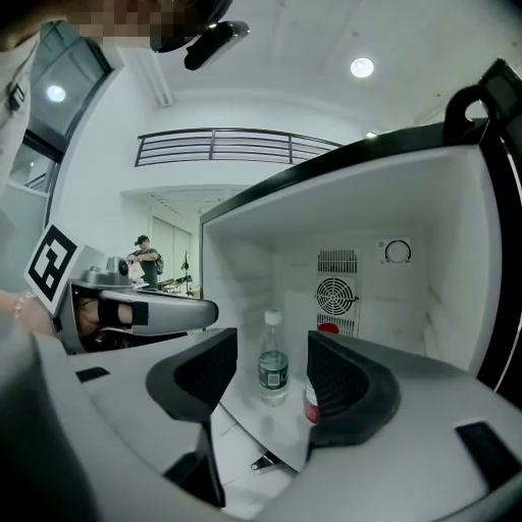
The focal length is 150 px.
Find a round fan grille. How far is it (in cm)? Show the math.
Pixel: (334, 296)
Edges: (321, 282), (349, 310)
Size in pixels = √((349 − 321)² + (310 − 282)²) = 40 px
Actual size ≈ 7.9 cm
Distance from the camera = focal length × actual size / size in pixels = 150 × 7.9 / 40 = 29.6 cm
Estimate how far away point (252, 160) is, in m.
2.497
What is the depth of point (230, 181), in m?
2.357
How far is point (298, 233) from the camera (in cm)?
33.8
